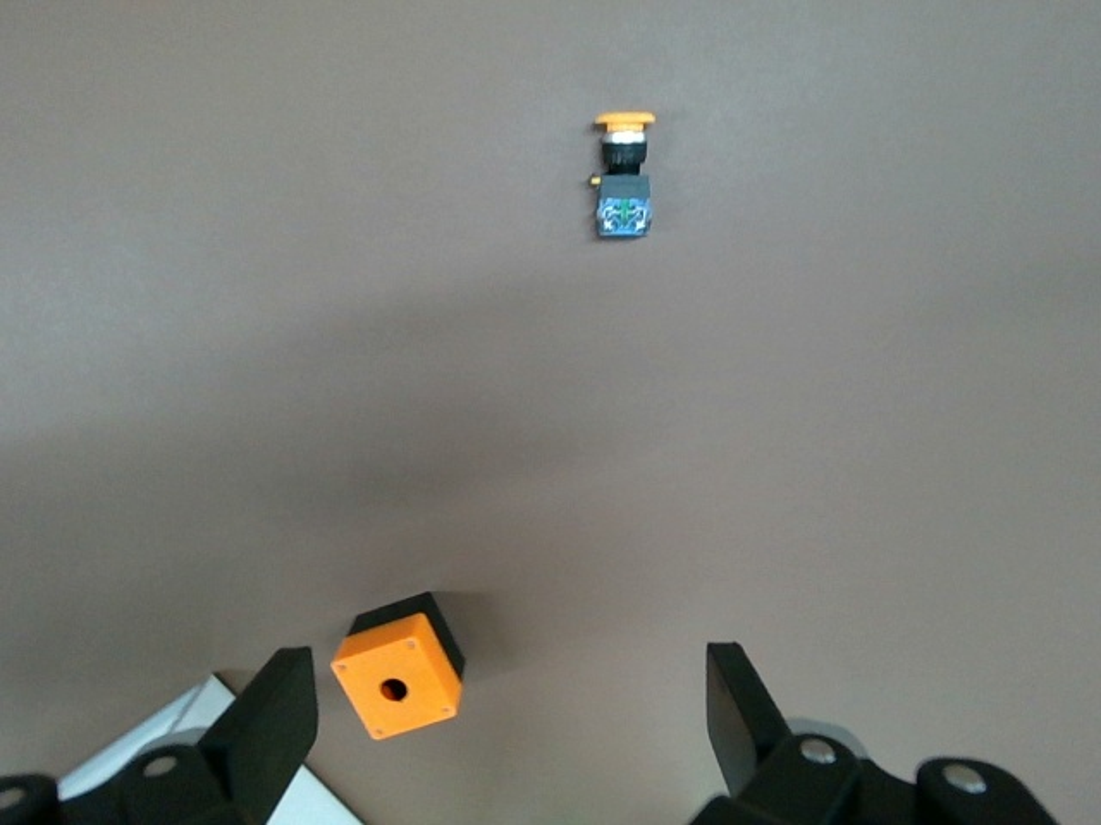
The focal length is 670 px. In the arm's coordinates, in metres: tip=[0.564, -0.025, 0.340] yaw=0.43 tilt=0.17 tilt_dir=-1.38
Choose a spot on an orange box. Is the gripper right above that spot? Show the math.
Orange box: at (399, 660)
Going straight down, the gripper lands at: (553, 367)
Error right in the image: about -0.115 m
Error up in the image: about -0.211 m
Image right, in the arm's axes = (cos(yaw), sin(yaw)) = (cos(0.43), sin(0.43)) = (0.909, 0.417)
Image up, in the arm's axes = (-sin(yaw), cos(yaw)) = (-0.417, 0.909)
Move = error right * image right + error up * image up = -0.115 * (0.909, 0.417) + (-0.211) * (-0.417, 0.909) = (-0.017, -0.240) m
New position = tip + move = (0.564, -0.025) + (-0.017, -0.240) = (0.547, -0.265) m
Distance to move = sqrt((-0.017)^2 + (-0.240)^2) = 0.241 m
Lined up (within 0.02 m)? 0.241 >= 0.02, so no
